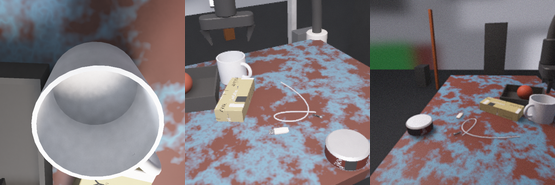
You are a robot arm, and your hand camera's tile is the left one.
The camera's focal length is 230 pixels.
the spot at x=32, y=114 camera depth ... 14.2cm
